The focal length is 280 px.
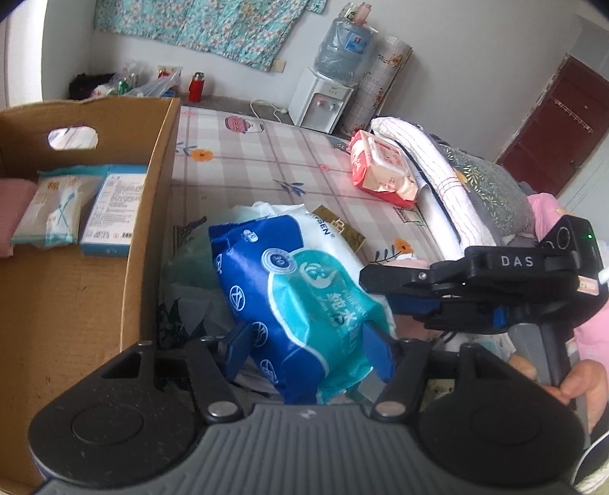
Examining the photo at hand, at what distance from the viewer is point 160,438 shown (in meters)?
0.046

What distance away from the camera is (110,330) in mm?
197

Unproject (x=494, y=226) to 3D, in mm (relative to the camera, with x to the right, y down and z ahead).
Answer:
(354, -67, 462)

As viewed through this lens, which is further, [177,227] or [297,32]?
[297,32]

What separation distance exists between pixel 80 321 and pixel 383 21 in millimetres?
1969

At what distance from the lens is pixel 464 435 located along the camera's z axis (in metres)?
0.046

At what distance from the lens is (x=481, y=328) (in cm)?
20.0

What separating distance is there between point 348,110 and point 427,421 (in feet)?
6.215

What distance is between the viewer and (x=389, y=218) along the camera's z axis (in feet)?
1.496

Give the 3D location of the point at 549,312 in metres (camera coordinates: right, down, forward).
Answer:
(0.190, 0.040, 0.164)

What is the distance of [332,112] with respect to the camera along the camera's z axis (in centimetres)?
154.9

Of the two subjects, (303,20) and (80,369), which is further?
(303,20)

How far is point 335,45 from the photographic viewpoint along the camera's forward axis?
47.92 inches

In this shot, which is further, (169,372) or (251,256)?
(251,256)

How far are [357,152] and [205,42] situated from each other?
1423 millimetres

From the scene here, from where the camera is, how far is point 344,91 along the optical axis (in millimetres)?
1442

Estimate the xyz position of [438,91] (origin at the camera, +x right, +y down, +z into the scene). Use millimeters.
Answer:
(960, -1262, 1693)

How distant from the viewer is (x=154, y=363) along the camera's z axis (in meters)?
0.078

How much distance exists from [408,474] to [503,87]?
2.755 meters

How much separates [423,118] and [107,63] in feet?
7.327

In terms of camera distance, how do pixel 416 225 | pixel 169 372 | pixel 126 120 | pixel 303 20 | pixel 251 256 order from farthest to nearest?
pixel 303 20, pixel 416 225, pixel 126 120, pixel 251 256, pixel 169 372

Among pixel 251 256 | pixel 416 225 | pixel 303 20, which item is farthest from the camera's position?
pixel 303 20

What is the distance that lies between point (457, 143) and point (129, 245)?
8.523 feet
